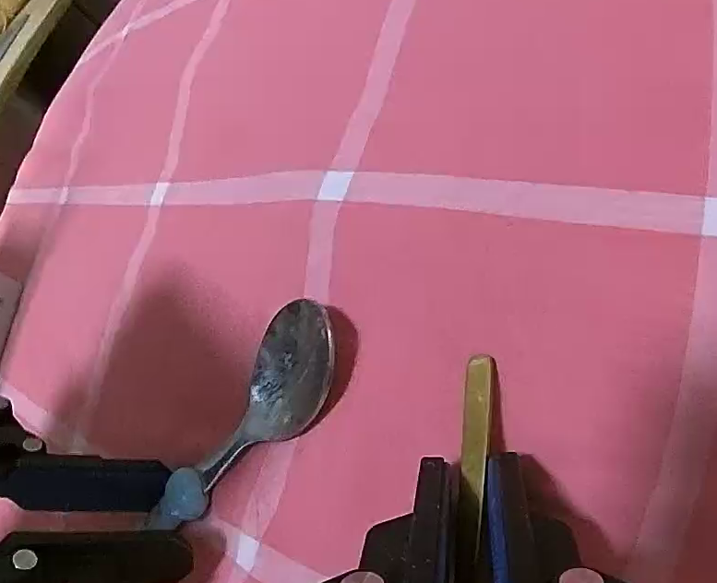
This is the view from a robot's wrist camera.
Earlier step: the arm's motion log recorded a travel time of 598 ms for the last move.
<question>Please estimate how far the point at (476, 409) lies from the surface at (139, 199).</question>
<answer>0.177 m</answer>
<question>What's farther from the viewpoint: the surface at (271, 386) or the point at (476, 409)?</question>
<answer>The surface at (271, 386)</answer>
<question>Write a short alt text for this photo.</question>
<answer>Spoon and grippers over pink cloth</answer>
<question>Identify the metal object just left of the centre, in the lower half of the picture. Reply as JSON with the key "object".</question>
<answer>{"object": "spoon"}</answer>
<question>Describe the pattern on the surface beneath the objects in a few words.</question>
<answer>Pale crossing stripes, white where they meet</answer>
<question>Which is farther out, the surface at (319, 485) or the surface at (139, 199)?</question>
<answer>The surface at (139, 199)</answer>
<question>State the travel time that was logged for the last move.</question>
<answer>The logged travel time for the last move was 598 ms.</answer>
